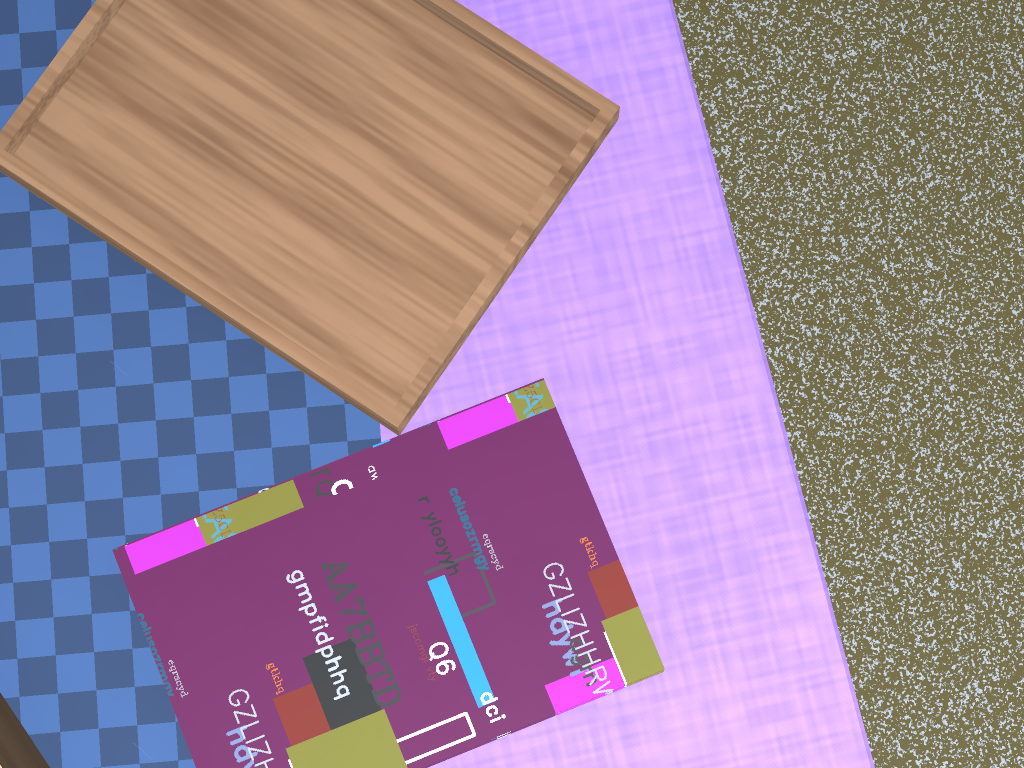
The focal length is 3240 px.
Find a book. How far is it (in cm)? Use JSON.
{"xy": [393, 600], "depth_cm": 139.2}
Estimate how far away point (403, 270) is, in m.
1.428
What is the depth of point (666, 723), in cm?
139.0
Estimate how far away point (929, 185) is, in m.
2.303
